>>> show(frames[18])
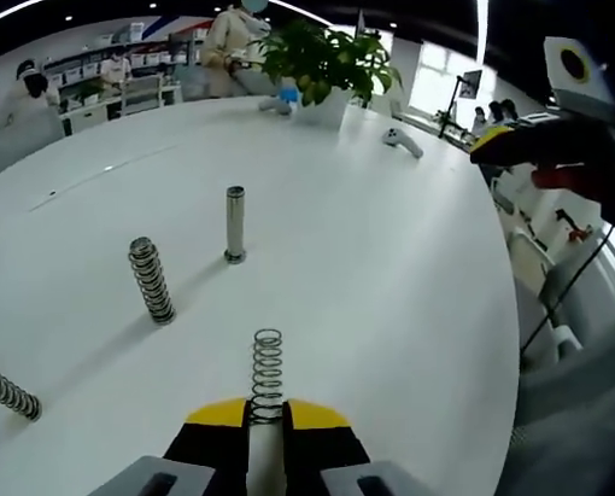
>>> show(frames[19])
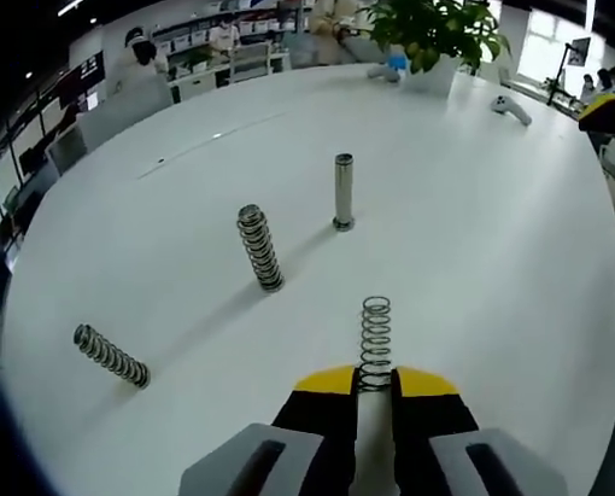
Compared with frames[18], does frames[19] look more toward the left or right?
left
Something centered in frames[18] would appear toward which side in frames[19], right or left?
right
